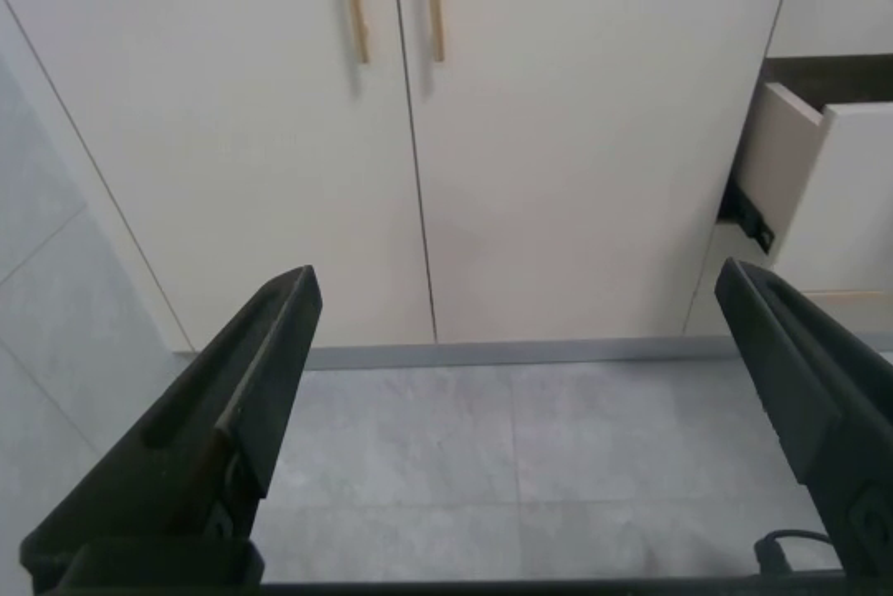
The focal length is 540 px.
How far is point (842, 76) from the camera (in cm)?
64.7
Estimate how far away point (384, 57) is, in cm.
59.5
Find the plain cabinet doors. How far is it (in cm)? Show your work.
Pixel: (566, 166)
Edges: (419, 171), (728, 171)
Size in pixels = 728 - 419 = 309 px
True size ≈ 40.2 cm
Distance = focal length × true size / size in pixels = 540 × 40.2 / 309 = 70.3 cm
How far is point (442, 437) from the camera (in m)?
0.896
